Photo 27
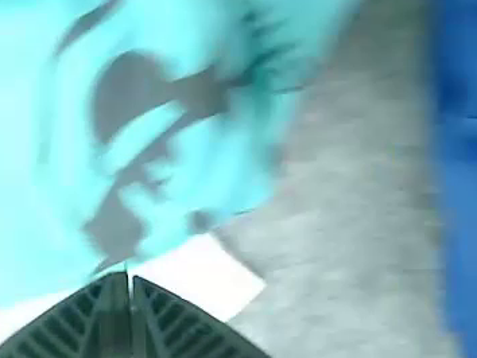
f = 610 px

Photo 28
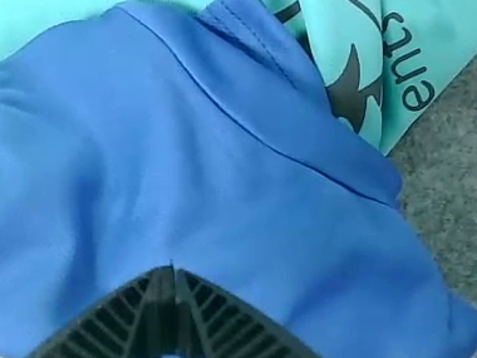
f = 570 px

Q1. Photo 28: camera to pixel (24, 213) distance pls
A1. Maybe 160 millimeters.

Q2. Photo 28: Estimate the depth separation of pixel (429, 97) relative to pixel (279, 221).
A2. Around 56 millimeters, I think.

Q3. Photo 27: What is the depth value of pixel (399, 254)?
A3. It's roughly 237 millimeters from the lens.

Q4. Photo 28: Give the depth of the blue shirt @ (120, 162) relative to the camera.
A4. About 182 millimeters from the camera.

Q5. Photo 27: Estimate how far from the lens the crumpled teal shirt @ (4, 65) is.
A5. It's about 177 millimeters away.

